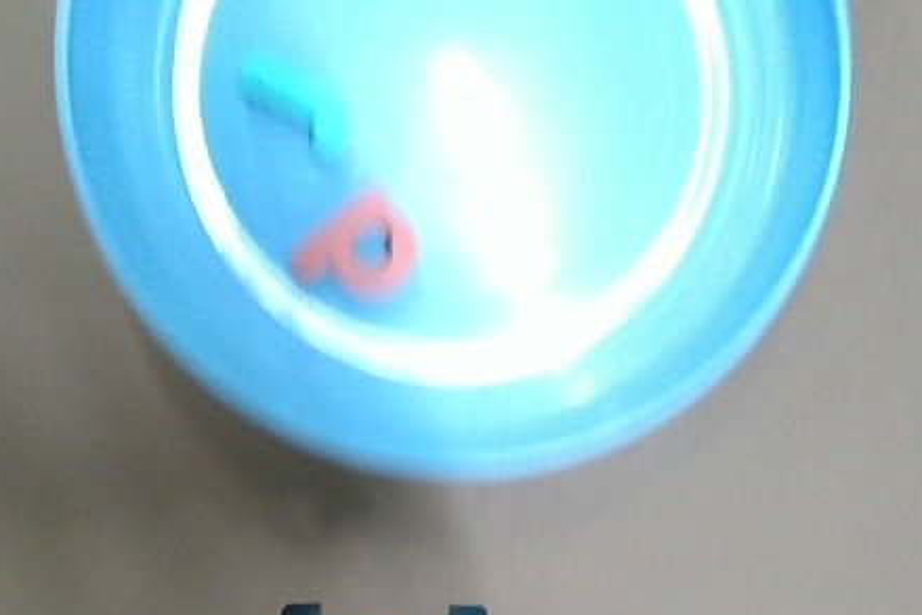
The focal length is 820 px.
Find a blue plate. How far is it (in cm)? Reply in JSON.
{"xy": [456, 124], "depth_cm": 22.3}
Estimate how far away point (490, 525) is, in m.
0.239
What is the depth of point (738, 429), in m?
0.244
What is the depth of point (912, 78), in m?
0.238
